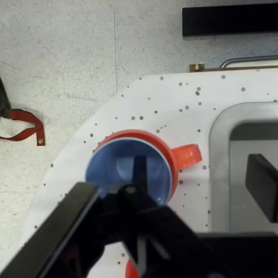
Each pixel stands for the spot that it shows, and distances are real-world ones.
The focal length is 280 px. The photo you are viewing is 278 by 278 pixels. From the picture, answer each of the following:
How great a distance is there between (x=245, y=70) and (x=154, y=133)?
0.082 metres

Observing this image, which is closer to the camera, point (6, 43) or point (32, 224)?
point (32, 224)

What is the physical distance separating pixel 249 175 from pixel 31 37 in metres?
0.791

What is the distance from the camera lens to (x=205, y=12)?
727mm

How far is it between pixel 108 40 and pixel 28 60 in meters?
0.234

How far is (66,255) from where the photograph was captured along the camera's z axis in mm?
87

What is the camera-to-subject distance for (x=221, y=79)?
0.683ft

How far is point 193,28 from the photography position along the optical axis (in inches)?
28.94

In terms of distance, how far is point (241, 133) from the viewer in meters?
0.264

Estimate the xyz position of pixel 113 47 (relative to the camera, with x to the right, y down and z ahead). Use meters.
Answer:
(-0.068, -0.250, 0.774)

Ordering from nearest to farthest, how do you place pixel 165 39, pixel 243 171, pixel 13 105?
1. pixel 243 171
2. pixel 165 39
3. pixel 13 105

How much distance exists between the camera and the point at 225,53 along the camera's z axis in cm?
74.3

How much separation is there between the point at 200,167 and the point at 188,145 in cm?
2.6

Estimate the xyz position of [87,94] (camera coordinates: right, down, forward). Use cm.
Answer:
(-14.3, -12.4, 79.2)

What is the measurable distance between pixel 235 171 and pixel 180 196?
0.262 ft

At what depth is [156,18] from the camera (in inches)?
29.73

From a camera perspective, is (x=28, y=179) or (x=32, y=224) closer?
(x=32, y=224)

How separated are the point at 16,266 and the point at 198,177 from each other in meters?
0.154

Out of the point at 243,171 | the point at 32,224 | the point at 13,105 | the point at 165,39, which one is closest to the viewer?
the point at 32,224

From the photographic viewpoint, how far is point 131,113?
0.717 feet

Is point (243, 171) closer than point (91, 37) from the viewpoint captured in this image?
Yes

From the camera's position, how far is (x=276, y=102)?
20.3 cm

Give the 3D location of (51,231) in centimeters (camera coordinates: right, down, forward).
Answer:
(-2.9, 3.1, 9.6)
